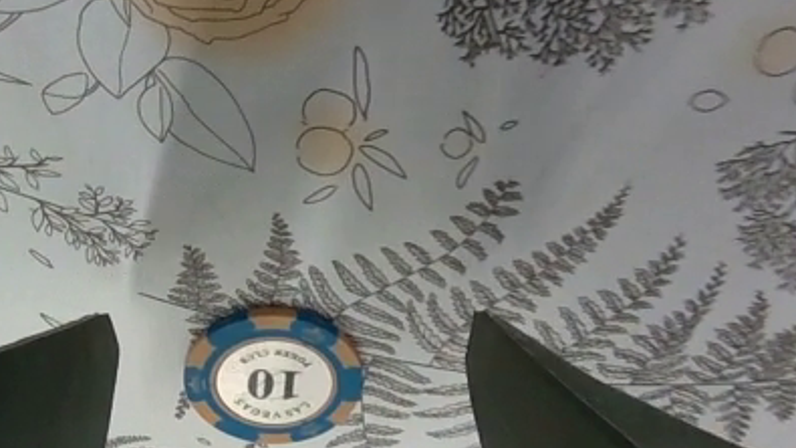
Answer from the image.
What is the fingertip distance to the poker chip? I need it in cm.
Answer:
That's about 2.8 cm.
